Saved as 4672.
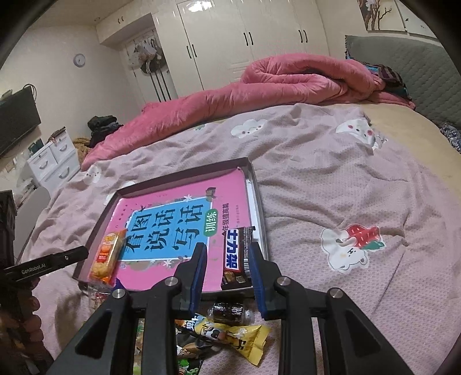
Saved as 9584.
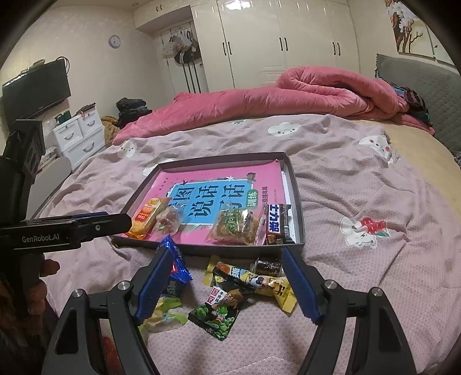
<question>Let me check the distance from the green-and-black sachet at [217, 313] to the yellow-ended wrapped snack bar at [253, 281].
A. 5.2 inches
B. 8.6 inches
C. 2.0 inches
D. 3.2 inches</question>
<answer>C.</answer>
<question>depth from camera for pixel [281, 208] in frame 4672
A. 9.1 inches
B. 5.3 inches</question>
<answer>A.</answer>
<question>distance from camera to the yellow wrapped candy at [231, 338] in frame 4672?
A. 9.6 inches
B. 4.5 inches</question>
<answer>B.</answer>
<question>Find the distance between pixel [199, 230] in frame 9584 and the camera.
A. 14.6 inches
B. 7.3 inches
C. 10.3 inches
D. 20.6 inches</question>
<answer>C.</answer>
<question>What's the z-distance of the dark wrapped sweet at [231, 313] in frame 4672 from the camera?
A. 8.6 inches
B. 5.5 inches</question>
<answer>B.</answer>
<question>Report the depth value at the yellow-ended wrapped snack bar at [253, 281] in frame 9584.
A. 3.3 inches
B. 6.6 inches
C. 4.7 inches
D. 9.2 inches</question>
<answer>B.</answer>
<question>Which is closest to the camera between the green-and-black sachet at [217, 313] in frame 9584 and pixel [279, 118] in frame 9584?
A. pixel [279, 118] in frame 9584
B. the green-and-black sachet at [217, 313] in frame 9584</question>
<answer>B.</answer>
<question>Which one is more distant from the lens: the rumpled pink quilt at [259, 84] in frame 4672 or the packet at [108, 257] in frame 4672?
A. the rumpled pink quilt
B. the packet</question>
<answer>A.</answer>
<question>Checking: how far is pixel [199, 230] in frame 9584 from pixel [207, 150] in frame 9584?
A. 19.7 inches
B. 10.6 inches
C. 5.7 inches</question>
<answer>B.</answer>
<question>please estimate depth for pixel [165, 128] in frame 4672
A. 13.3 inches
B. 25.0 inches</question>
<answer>B.</answer>
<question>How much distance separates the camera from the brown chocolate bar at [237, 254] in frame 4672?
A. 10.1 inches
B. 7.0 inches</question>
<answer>B.</answer>
